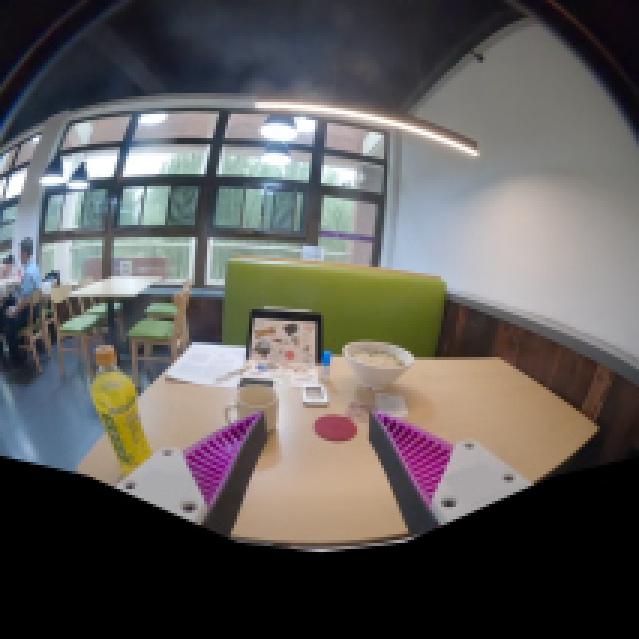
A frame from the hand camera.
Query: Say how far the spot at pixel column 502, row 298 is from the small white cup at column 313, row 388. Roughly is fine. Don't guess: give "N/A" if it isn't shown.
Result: Estimated: 1.3 m.
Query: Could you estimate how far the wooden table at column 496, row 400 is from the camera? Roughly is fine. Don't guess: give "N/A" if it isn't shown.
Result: About 0.6 m.
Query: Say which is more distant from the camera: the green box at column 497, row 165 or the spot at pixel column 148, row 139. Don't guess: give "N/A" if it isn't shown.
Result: N/A
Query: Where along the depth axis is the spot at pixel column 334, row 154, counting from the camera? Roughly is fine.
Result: I'd estimate 3.0 m.
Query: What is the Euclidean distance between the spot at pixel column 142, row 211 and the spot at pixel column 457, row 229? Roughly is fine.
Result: Around 3.5 m.
